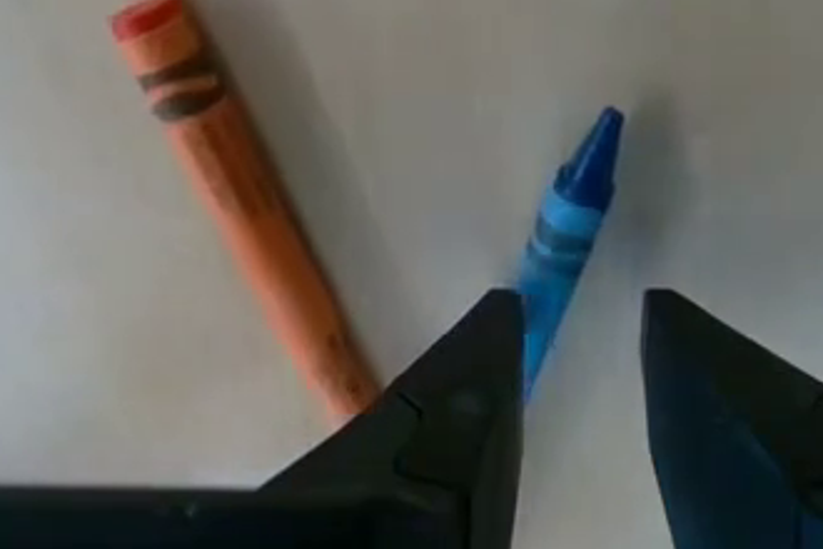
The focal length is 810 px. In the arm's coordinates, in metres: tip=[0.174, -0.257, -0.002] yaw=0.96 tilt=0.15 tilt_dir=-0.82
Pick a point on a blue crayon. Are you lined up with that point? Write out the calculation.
Blue crayon: at (574, 205)
Spot straight below the gripper: (588, 296)
Error right in the picture ≈ -0.003 m
Error up in the picture ≈ 0.016 m
Picture right, in the arm's axes = (cos(yaw), sin(yaw)) = (cos(0.96), sin(0.96)) = (0.574, 0.819)
Picture up, in the arm's axes = (-sin(yaw), cos(yaw)) = (-0.819, 0.574)
Move = error right × picture right + error up × picture up = -0.003 × (0.574, 0.819) + 0.016 × (-0.819, 0.574) = (-0.015, 0.007) m
Target = tip + move = (0.174, -0.257) + (-0.015, 0.007) = (0.159, -0.250) m
Distance to move = √((-0.015)² + 0.007²) = 0.017 m
Lined up (within 0.02 m)? 0.017 < 0.02, so yes
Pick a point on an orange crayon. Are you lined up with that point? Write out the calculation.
Orange crayon: at (220, 150)
Spot straight below the gripper: (588, 296)
Error right in the picture ≈ -0.049 m
Error up in the picture ≈ 0.024 m
Picture right, in the arm's axes = (cos(yaw), sin(yaw)) = (cos(0.96), sin(0.96)) = (0.574, 0.819)
Picture up, in the arm's axes = (-sin(yaw), cos(yaw)) = (-0.819, 0.574)
Move = error right × picture right + error up × picture up = -0.049 × (0.574, 0.819) + 0.024 × (-0.819, 0.574) = (-0.048, -0.026) m
Target = tip + move = (0.174, -0.257) + (-0.048, -0.026) = (0.126, -0.283) m
Distance to move = √((-0.048)² + (-0.026)²) = 0.055 m
Lined up (within 0.02 m)? 0.055 ≥ 0.02, so no
